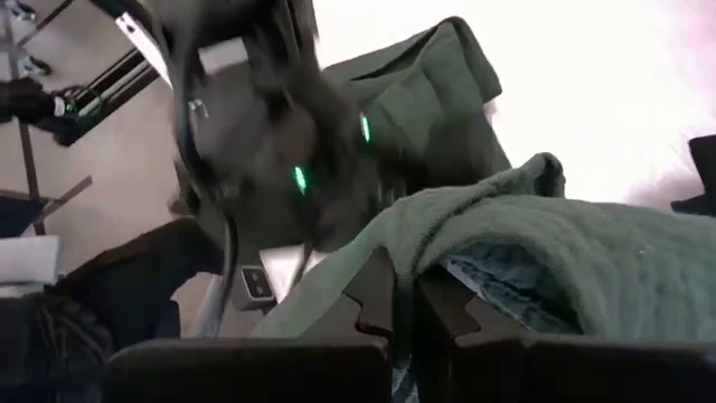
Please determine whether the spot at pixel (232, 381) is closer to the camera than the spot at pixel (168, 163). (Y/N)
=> Y.
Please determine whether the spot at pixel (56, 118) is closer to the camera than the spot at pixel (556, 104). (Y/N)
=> N.
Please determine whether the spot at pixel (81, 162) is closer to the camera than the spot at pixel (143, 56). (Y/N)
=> N.
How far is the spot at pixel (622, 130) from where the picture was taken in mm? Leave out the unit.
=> 373
